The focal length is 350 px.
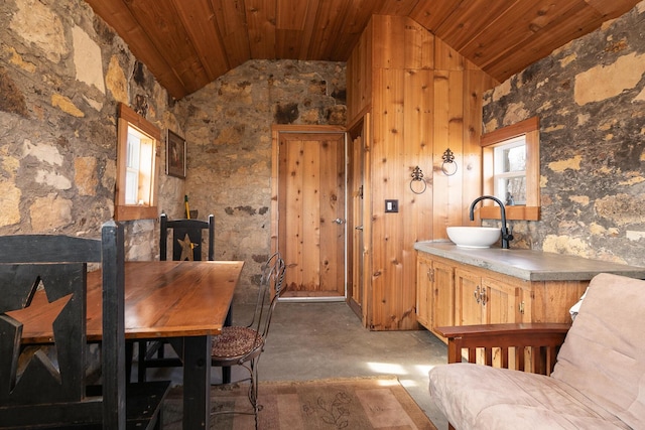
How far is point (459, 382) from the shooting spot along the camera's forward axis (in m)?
1.34

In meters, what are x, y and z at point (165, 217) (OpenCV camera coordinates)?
(-1.17, 0.02, 2.61)

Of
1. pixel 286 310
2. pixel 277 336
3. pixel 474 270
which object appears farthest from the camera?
pixel 286 310

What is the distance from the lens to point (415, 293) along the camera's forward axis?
314cm

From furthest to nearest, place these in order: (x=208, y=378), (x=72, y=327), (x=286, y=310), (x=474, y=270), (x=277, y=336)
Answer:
(x=286, y=310), (x=277, y=336), (x=474, y=270), (x=208, y=378), (x=72, y=327)

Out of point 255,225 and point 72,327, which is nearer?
point 72,327

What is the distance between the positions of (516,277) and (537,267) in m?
0.11

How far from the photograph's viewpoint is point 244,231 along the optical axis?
13.4 ft

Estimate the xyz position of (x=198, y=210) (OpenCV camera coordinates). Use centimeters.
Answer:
(-144, -5, 404)

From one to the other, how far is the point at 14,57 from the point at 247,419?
1.96m

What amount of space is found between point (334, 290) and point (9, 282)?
3.69 meters

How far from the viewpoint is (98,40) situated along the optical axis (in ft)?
7.01

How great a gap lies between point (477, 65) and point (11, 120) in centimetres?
334

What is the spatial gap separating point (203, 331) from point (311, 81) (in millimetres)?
3616

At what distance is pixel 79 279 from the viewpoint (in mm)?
806

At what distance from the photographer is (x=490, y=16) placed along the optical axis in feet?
8.50

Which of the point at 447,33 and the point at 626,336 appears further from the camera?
the point at 447,33

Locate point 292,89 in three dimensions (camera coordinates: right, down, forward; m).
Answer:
(-0.35, -1.49, 4.12)

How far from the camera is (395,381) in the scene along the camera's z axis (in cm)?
220

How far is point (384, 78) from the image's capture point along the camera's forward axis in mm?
3111

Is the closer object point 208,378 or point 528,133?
point 208,378

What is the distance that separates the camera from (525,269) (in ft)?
5.62

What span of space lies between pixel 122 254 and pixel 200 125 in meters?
3.49
